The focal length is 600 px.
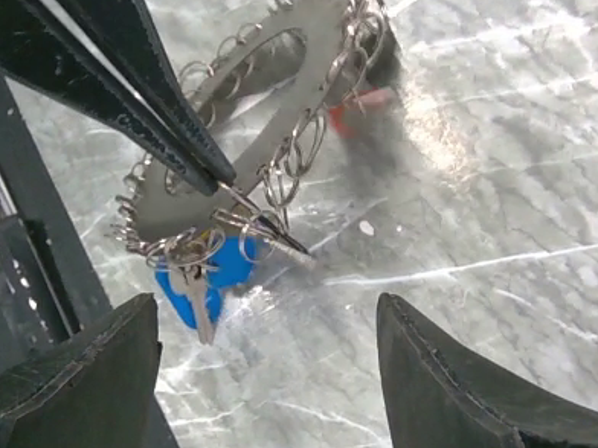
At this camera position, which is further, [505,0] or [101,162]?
[101,162]

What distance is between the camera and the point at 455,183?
278 mm

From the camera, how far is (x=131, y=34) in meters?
0.136

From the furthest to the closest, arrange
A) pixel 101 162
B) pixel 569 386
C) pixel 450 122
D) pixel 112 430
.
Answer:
1. pixel 101 162
2. pixel 450 122
3. pixel 569 386
4. pixel 112 430

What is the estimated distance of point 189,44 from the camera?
317mm

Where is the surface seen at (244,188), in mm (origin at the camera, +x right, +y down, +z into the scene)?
(-17, -11, 186)

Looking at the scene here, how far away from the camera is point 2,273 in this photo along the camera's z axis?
0.324m

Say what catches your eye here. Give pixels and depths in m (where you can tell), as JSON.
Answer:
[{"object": "keyring", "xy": [275, 137]}, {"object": "red key", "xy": [339, 116]}, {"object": "blue key", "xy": [231, 262], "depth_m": 0.277}]

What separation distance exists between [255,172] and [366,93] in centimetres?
12.3

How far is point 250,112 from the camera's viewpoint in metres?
0.304

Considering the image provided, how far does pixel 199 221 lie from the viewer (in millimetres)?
199

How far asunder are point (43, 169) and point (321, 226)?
16.1cm

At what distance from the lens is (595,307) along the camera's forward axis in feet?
0.847

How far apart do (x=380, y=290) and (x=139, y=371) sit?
16.8 cm

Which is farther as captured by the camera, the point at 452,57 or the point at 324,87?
the point at 452,57

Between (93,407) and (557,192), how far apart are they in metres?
0.229

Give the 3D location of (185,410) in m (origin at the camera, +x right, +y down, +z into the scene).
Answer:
(-0.056, 0.092, 0.293)

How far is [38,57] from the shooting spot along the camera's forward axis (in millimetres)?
128
